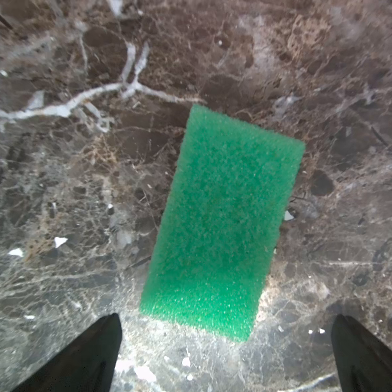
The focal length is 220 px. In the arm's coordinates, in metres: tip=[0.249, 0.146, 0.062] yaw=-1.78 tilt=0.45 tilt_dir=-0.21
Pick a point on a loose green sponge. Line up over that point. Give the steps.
Loose green sponge: pixel (223, 221)
Spot straight below the gripper: (222, 303)
Offset right in the image ≈ 0.000 m
Offset up in the image ≈ 0.041 m
Image right, in the arm's axes = (cos(yaw), sin(yaw)) = (cos(-1.78), sin(-1.78)) = (-0.208, -0.978)
Image up, in the arm's axes = (-sin(yaw), cos(yaw)) = (0.978, -0.208)
Move = offset right * image right + offset up * image up = 0.000 * (-0.208, -0.978) + 0.041 * (0.978, -0.208) = (0.040, -0.009) m
Target = tip + move = (0.249, 0.146) + (0.040, -0.009) = (0.289, 0.137) m
Distance to move = sqrt(0.040^2 + (-0.009)^2) = 0.041 m
Lined up to begin with (within 0.02 m)? 0.041 >= 0.02, so no
